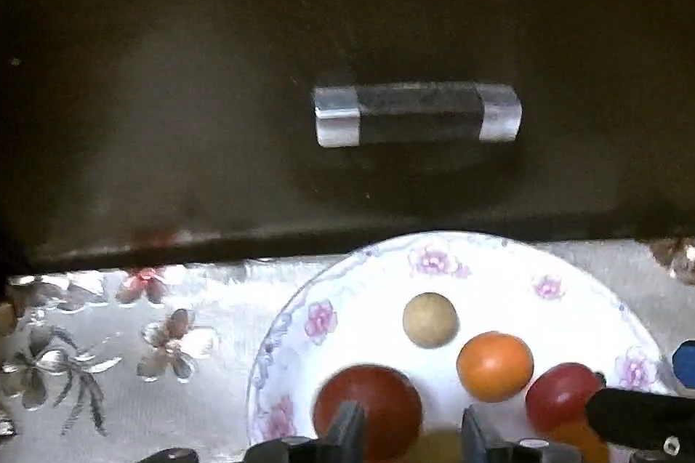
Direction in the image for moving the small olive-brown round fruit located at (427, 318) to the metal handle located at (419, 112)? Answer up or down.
Up
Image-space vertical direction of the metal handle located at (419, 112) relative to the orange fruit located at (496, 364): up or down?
Up
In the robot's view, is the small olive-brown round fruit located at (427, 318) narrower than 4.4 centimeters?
Yes
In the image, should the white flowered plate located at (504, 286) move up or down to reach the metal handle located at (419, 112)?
Up
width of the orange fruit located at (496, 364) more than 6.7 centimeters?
No
